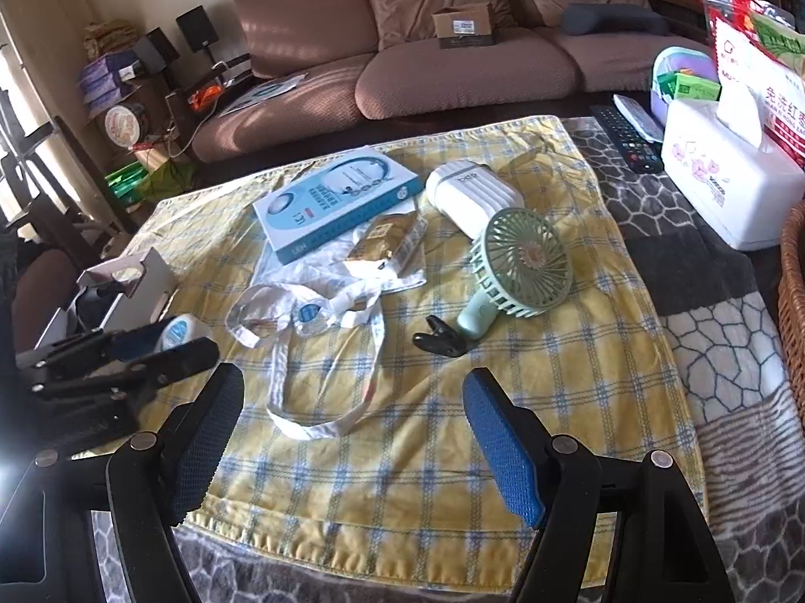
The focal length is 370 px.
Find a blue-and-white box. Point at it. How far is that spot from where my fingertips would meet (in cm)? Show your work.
Where the fingertips would meet: pixel (355, 372), depth: about 12.9 cm
Blue-and-white box: pixel (362, 183), depth: about 43.4 cm
Forward = object depth - fingertip depth = 43.4 - 12.9 = 30.5 cm
Right of the fingertips: about 1.1 cm
Down from the fingertips: about -14.3 cm
Total distance = sqrt(forward^2 + right^2 + down^2) = sqrt(30.5^2 + 1.1^2 + (-14.3)^2) = 33.7 cm
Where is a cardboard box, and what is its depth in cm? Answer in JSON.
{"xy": [461, 25], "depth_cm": 82.9}
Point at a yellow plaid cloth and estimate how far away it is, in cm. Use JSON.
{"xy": [398, 502], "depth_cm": 19.2}
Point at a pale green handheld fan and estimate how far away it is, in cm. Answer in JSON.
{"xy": [521, 264], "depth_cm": 24.4}
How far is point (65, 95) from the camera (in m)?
1.325
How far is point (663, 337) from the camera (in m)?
0.194
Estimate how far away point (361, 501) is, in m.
0.198
